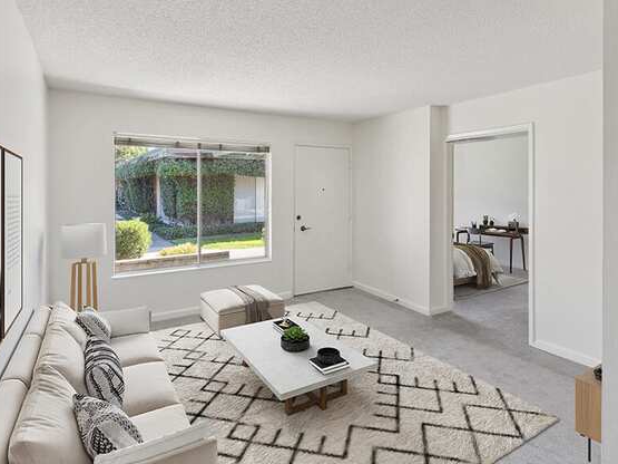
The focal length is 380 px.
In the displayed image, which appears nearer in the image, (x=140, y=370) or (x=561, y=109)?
(x=140, y=370)

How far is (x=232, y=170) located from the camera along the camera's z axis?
16.0 feet

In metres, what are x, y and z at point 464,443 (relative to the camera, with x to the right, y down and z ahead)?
(0.87, 1.18, 2.17)

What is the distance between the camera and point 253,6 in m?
2.12

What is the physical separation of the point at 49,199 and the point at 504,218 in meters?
7.21

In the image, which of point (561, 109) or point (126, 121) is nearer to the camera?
point (561, 109)

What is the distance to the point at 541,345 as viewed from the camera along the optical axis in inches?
142

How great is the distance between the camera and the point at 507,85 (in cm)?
362

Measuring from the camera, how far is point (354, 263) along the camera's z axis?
582 cm

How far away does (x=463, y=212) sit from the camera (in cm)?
805

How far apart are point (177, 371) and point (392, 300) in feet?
9.84

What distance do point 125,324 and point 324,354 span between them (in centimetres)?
149

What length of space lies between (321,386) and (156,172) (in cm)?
322

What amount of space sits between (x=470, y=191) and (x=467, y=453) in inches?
260

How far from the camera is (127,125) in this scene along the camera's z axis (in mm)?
4029

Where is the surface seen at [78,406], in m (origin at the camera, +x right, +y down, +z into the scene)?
(-0.86, 0.65, 1.39)

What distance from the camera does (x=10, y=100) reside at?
1.87m

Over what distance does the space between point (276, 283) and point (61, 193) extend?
8.93 ft

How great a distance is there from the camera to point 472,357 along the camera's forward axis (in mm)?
3354

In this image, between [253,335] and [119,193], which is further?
[119,193]

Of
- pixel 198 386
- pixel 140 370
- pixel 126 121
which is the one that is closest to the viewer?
pixel 140 370

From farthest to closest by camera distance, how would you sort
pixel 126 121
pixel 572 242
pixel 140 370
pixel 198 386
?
pixel 126 121 → pixel 572 242 → pixel 198 386 → pixel 140 370

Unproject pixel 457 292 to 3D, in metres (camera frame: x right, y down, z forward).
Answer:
(2.12, 0.87, 5.53)
